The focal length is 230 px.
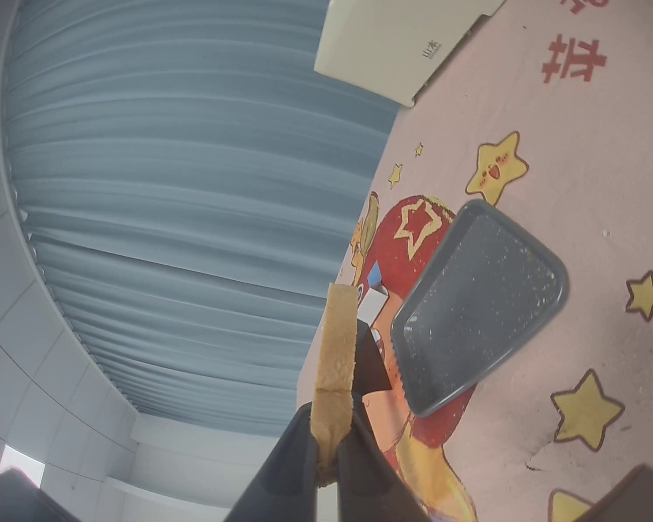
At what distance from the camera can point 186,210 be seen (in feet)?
3.123

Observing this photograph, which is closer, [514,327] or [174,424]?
[514,327]

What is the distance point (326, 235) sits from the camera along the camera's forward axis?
1.072 m

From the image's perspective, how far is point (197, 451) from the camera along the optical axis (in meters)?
2.354

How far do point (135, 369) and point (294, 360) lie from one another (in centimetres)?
173.4

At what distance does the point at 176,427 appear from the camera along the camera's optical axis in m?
2.501

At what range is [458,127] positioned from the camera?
19.8cm

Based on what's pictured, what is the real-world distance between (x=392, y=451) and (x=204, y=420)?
3.485 m

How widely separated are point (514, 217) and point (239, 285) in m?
1.203

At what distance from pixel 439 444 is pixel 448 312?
0.105 m

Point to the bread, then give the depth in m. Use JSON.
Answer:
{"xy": [339, 339], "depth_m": 0.078}

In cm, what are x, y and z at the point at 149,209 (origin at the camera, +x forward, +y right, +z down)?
(92.2, -83.2, -26.4)

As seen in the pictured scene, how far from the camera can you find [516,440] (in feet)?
0.255

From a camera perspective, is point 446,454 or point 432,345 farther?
point 432,345

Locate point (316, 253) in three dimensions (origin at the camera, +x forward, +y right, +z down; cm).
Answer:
(110.7, -4.9, -3.8)

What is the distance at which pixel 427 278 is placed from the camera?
19.5 cm

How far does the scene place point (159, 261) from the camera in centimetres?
104.8

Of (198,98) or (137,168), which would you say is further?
(137,168)
